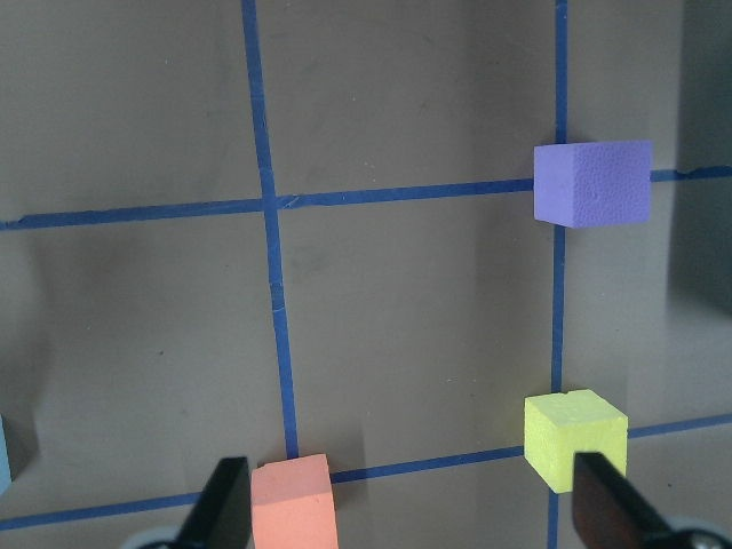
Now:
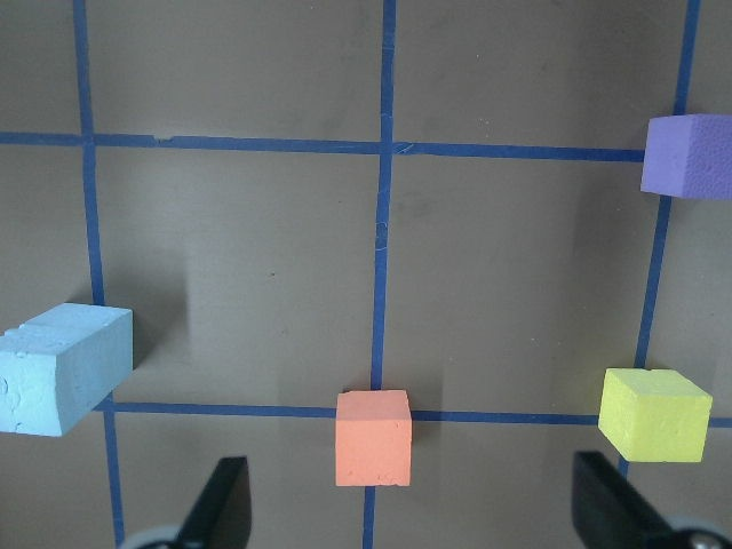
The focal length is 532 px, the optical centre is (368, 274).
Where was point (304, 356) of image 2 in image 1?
[210, 435]
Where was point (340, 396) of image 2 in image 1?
[254, 473]
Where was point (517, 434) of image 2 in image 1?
[446, 477]
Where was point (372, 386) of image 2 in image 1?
[288, 454]
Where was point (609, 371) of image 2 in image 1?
[527, 400]
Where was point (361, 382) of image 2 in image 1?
[276, 453]
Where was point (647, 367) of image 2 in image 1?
[564, 390]
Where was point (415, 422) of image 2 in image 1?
[340, 486]
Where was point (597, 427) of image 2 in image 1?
[524, 457]
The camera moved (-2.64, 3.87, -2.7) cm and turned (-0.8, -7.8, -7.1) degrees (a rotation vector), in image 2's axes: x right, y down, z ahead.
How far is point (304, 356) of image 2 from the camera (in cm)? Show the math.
Match in image 1: (210, 435)
Lens distortion: small
Without the rotation = (210, 435) rotated by (0.8, 7.8, 7.1) degrees = (269, 406)
Shift in y = 406 - 356 = 50 px
Pixels from centre = 406 - 274 = 132 px
Depth = (focal length * move down - pixels from centre * move ahead) / shift = (532 * 3.87 - 132 * (-2.7)) / 50 = (2058.84 - (-356.4)) / 50 = 2415.24 / 50 = 48.3 cm
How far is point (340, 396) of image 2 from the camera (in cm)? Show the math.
Match in image 1: (254, 473)
Lens distortion: small
Without the rotation = (254, 473) rotated by (0.8, 7.8, 7.1) degrees = (306, 450)
Shift in y = 450 - 396 = 54 px
Pixels from centre = 450 - 274 = 176 px
Depth = (focal length * move down - pixels from centre * move ahead) / shift = (532 * 3.87 - 176 * (-2.7)) / 54 = (2058.84 - (-475.2)) / 54 = 2534.04 / 54 = 46.9 cm
